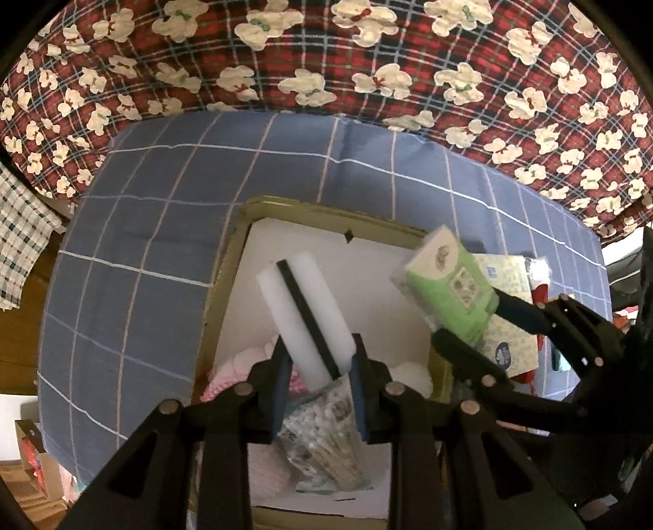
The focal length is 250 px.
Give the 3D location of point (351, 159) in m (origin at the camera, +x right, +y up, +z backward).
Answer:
(0.041, 0.152, -0.289)

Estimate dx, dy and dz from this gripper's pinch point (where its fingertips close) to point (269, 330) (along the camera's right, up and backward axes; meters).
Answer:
(-0.043, -0.010, -0.078)

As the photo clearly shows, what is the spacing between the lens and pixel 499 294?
13.9 centimetres

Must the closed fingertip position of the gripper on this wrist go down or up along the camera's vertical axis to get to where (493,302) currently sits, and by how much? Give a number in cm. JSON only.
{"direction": "up", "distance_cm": 1.9}

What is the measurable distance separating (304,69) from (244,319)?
0.973 feet

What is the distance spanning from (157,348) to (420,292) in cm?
23.1

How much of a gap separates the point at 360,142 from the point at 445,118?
138 mm

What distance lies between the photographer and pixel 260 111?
30.5 centimetres

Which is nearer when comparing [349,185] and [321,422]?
[321,422]

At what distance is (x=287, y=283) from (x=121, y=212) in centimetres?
28.5

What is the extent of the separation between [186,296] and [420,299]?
8.04 inches

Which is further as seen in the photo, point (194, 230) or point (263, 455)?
point (194, 230)

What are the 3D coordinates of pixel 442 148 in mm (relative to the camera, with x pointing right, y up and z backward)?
(195, 207, -321)

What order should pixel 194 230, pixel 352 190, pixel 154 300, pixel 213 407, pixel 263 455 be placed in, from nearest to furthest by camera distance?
1. pixel 213 407
2. pixel 263 455
3. pixel 154 300
4. pixel 194 230
5. pixel 352 190

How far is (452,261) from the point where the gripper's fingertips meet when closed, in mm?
91

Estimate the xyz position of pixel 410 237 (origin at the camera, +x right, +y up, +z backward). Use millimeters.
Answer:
(86, 39, -222)

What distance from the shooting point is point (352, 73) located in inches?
8.94

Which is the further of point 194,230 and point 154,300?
point 194,230

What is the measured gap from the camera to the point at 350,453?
0.16 metres

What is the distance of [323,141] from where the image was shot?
0.29 m

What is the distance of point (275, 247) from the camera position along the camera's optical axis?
9.11 inches

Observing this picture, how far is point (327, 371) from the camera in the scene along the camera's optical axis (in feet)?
0.32

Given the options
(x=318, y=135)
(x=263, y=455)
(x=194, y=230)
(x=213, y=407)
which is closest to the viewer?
(x=213, y=407)

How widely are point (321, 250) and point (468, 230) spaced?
0.661 feet

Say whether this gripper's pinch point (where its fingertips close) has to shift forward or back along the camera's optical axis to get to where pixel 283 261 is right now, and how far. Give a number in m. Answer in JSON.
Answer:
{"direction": "back", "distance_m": 0.023}

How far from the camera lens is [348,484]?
0.15m

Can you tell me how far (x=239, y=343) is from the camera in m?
0.20
